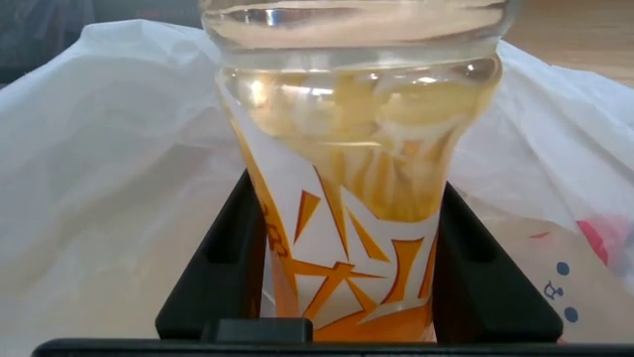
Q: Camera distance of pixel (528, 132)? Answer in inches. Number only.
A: 6.3
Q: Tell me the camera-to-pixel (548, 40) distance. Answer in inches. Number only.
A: 11.6
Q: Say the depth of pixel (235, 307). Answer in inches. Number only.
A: 2.7
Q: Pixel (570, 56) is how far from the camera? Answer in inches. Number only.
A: 11.6
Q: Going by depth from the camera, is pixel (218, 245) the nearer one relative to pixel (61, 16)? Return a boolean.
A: true
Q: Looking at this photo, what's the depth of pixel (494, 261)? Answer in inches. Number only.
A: 3.0
